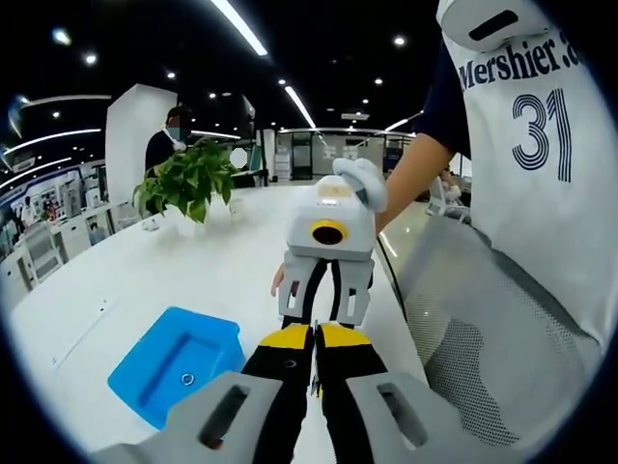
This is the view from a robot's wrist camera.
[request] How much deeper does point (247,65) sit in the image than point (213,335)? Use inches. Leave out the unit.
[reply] 85.3
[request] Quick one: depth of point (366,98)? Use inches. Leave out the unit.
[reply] 150.2
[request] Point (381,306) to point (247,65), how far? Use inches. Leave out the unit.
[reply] 147.8
